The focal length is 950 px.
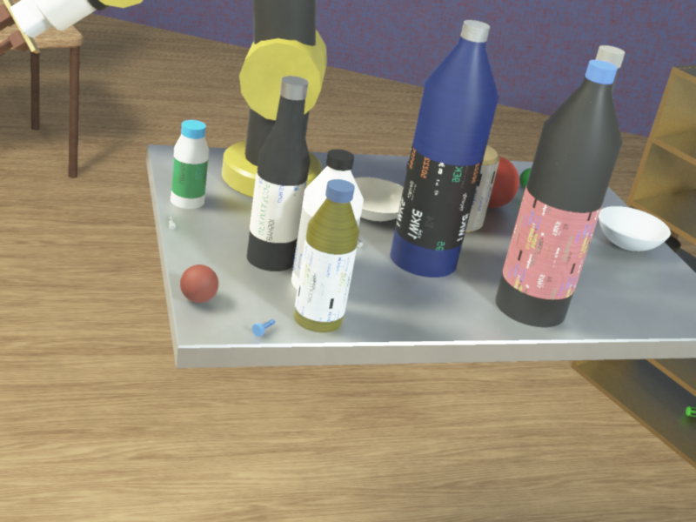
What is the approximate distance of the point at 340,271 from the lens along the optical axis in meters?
1.018

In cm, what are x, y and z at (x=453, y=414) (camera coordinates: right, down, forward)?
(25.4, 36.8, 229.0)

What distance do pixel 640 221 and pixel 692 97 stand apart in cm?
94.8

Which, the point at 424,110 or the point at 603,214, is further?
the point at 603,214

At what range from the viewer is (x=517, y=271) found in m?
1.118

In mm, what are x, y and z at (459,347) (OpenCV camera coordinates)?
(127, 98, 1084)

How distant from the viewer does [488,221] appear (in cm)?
136.1

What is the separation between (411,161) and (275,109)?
0.691ft

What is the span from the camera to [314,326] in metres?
1.050

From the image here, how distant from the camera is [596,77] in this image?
1.013 m

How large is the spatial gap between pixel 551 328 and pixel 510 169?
0.310 meters

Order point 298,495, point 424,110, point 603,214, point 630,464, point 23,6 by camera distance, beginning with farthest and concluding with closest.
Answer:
point 630,464, point 298,495, point 603,214, point 23,6, point 424,110

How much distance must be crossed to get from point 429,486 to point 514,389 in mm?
464

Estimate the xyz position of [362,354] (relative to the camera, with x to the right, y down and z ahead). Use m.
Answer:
(0.016, 0.103, 1.055)

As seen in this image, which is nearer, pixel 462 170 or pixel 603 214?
pixel 462 170

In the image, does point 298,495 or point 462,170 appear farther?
point 298,495

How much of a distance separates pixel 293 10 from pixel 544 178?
39.2cm

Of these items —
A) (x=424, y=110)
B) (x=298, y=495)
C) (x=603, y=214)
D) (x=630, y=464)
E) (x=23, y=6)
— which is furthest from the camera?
(x=630, y=464)

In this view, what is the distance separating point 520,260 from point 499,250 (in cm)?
17.8

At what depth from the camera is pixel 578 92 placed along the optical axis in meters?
1.029

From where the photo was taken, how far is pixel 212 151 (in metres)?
1.417

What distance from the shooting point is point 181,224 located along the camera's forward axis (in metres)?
1.213

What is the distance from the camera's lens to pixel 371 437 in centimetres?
217.1
